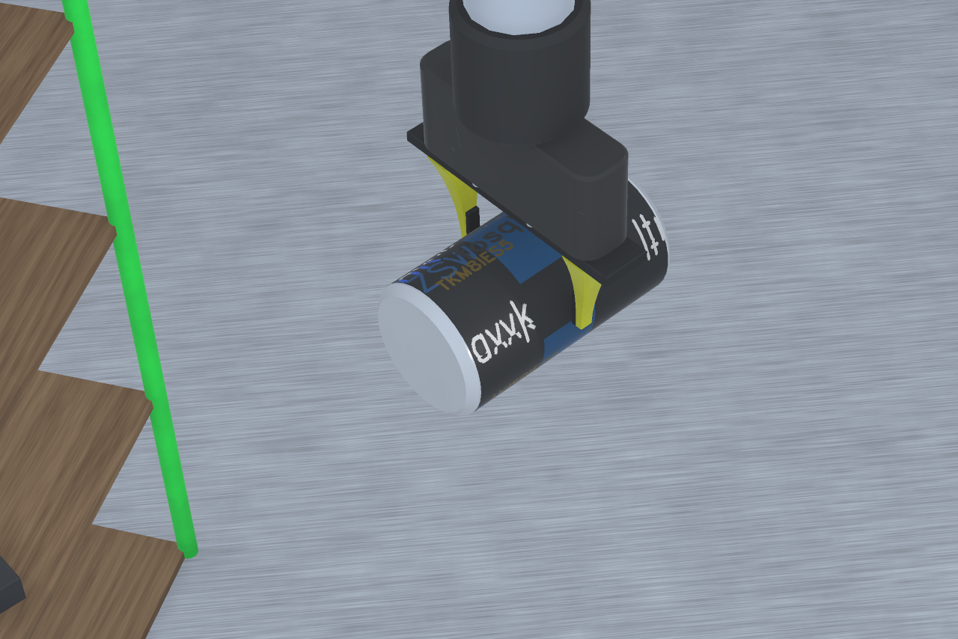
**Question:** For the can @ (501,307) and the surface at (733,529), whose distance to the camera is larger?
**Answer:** the surface at (733,529)

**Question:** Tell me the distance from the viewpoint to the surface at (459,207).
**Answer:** 1.04 meters

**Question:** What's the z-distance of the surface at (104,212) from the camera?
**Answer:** 2.37 meters

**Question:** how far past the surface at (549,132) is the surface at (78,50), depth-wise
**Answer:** 0.71 meters

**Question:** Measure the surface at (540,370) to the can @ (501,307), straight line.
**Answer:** 1.19 meters

